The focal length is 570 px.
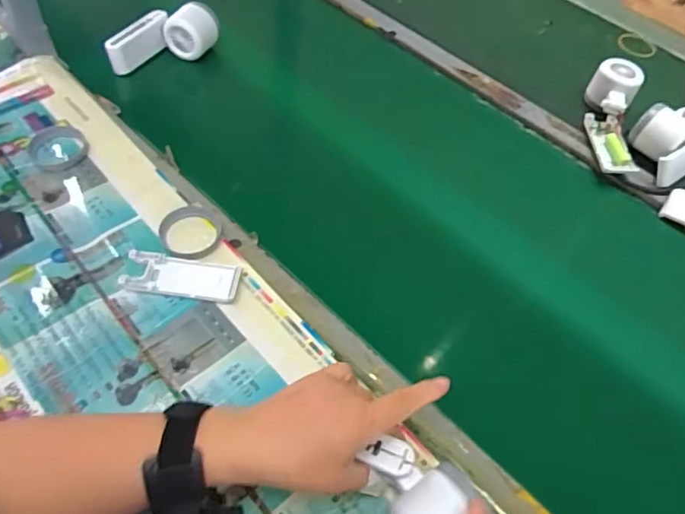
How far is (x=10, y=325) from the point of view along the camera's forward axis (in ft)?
1.598

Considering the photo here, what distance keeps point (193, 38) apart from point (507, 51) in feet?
1.540

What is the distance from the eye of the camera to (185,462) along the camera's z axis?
35.0 cm

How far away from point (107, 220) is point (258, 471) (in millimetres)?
328

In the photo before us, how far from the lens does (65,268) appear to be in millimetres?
527

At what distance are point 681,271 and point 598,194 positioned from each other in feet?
0.415

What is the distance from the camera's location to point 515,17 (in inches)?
35.56

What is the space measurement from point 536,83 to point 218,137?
0.473 metres

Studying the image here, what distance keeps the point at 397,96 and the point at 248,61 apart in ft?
0.721

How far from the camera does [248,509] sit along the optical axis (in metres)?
0.417

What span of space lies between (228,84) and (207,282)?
354 mm

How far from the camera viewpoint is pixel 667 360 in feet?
1.855

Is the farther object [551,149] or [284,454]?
[551,149]

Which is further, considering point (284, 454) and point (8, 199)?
point (8, 199)

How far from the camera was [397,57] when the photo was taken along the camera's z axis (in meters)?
0.819

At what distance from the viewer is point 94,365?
47.4 cm

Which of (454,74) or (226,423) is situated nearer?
(226,423)

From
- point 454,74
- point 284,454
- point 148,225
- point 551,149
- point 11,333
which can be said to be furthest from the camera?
point 454,74

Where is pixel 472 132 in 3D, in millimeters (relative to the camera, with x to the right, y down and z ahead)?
(165, -158, 724)

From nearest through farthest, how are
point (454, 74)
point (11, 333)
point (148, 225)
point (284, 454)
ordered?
point (284, 454) → point (11, 333) → point (148, 225) → point (454, 74)

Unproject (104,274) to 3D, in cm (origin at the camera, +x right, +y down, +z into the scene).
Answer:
(-22.2, 1.7, 53.0)

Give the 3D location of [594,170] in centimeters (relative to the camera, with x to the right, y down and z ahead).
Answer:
(31.1, -10.7, 70.3)

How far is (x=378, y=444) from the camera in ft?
1.342
